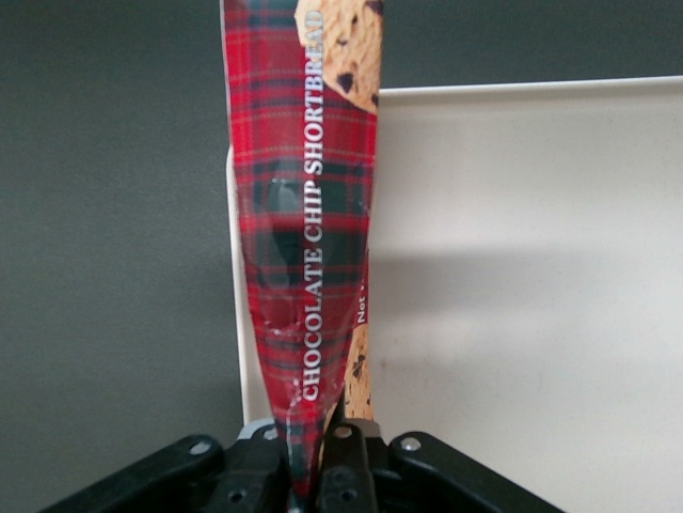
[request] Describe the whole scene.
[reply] A black gripper at the bottom of the view is holding a red tartan packet of chocolate chip shortbread upright in the picture. Behind it, a cream-white tray sits on a dark grey surface. The part of the tray in view looks empty apart from some soft shadow.
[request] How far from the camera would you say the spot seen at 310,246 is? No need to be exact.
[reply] ~9cm
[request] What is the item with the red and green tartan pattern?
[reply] A packet of chocolate chip shortbread
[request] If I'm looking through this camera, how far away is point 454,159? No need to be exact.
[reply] ~20cm
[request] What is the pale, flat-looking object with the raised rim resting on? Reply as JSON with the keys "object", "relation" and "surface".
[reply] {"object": "cream-white tray", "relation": "on", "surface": "dark grey surface"}
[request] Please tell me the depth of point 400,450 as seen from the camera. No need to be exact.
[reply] ~11cm
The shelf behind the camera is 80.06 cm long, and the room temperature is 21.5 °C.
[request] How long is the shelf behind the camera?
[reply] 80.06 cm
